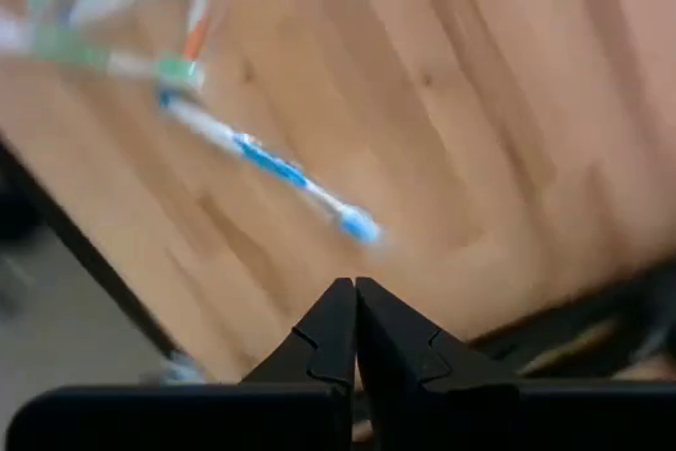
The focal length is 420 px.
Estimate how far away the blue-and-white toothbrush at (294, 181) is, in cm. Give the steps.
Real size ≈ 18.9 cm
Edge pixels: (161, 93), (379, 238)
Size in the image = √((379 − 161)² + (238 − 93)²) = 262 px
Distance = focal length × real size ÷ size in the image = 420 × 18.9 ÷ 262 = 30.3 cm
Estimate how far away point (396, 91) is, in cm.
28.2
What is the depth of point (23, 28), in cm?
28.0
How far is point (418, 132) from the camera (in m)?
0.292
